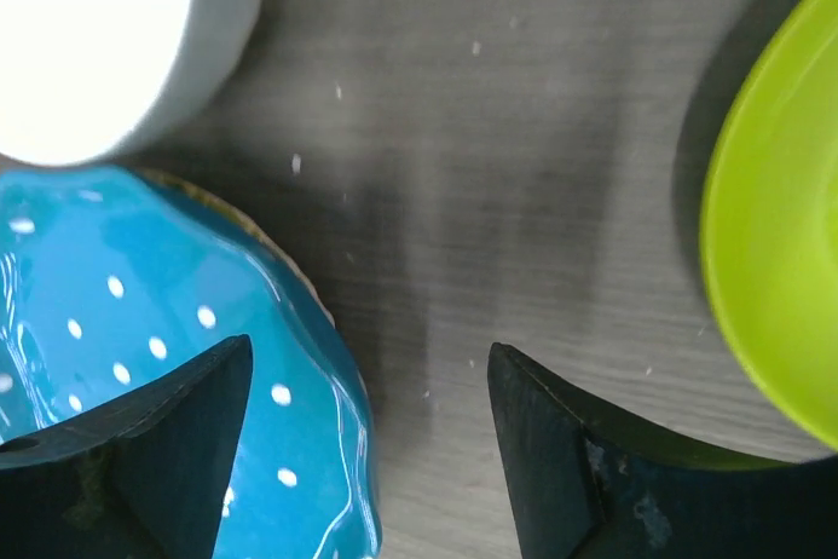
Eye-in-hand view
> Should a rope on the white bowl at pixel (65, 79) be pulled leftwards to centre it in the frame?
no
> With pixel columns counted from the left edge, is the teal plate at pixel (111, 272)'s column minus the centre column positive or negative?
negative
